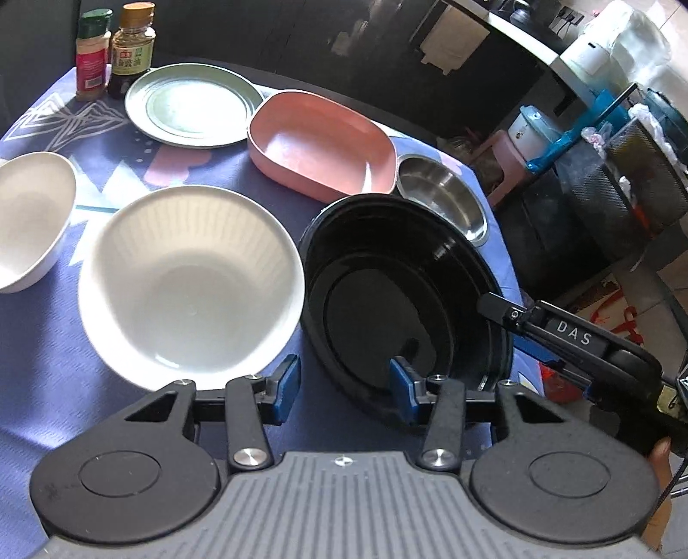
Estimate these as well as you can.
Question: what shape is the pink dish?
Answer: it's roughly rectangular with rounded corners.

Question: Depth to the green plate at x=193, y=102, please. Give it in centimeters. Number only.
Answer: 26.1

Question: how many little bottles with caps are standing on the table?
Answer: two bottles

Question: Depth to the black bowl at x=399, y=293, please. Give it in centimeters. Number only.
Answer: 25.5

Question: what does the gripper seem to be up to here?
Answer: moving or arranging dishes

